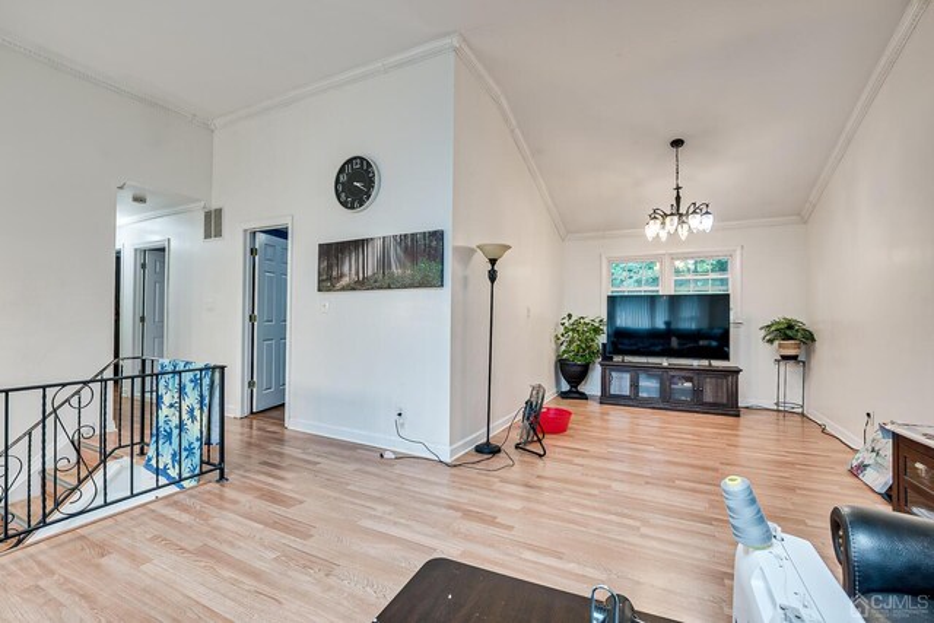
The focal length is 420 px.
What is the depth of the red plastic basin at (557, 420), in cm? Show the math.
Opposite edges: (539, 419), (571, 419)
Real span ~ 31.9 cm
Span in the image = 571 - 539 = 32 px
Depth = focal length * real span / span in the image = 420 * 31.9 / 32 = 418.7 cm
